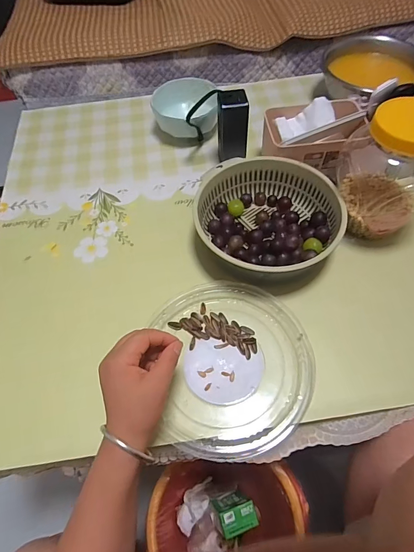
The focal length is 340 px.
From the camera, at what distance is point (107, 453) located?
0.344 meters

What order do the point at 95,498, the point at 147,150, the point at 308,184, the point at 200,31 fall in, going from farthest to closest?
the point at 200,31 > the point at 147,150 > the point at 308,184 > the point at 95,498

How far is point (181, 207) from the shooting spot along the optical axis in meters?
0.631

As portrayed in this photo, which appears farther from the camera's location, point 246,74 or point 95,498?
point 246,74

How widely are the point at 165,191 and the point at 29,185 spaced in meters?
0.274

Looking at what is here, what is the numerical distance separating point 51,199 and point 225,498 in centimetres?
66.5

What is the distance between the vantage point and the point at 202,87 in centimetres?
73.2

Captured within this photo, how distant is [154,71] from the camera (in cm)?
116.3

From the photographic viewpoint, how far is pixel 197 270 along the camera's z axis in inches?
22.01

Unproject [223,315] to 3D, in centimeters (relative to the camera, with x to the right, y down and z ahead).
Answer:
(2.4, 5.8, 50.7)

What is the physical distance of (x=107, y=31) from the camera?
3.866 ft

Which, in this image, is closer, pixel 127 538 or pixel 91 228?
pixel 127 538

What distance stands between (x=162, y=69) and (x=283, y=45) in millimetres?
415

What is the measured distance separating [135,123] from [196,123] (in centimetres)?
17.4

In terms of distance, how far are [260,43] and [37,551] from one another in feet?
4.539

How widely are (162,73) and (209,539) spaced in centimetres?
131.2

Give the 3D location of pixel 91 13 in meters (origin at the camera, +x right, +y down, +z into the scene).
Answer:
(-0.423, -0.963, 1.255)

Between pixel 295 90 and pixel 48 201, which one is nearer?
pixel 48 201

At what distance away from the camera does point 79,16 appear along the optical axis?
124.4 cm

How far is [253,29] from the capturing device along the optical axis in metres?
1.142

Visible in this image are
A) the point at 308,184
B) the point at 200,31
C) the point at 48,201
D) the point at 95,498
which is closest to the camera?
the point at 95,498

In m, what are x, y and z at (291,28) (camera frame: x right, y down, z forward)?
(0.281, -0.824, 1.139)

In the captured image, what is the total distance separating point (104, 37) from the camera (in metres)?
1.159
